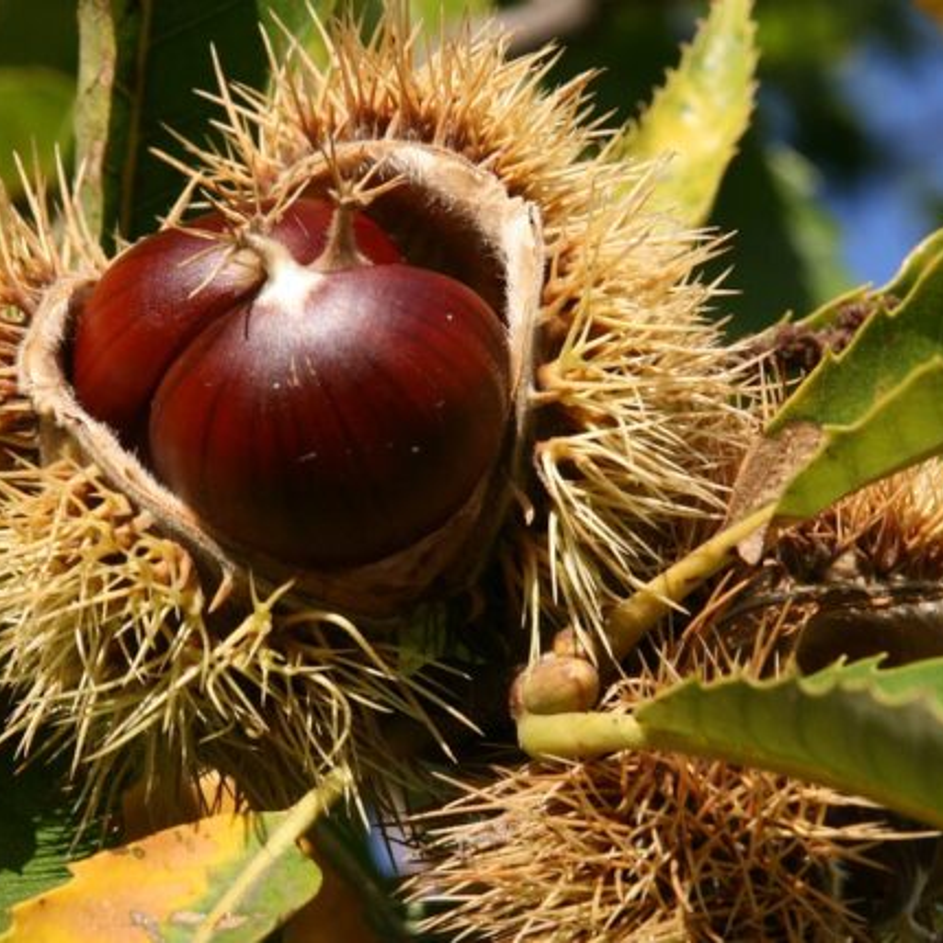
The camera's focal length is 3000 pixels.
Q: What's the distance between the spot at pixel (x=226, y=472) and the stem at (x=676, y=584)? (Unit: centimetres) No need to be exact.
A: About 4 cm.
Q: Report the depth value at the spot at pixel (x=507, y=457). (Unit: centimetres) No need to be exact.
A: About 27 cm.
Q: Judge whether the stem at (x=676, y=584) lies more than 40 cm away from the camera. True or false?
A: False.
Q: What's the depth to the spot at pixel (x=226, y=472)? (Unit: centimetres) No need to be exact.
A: About 26 cm.
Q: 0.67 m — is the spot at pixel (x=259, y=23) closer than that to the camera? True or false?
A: True.
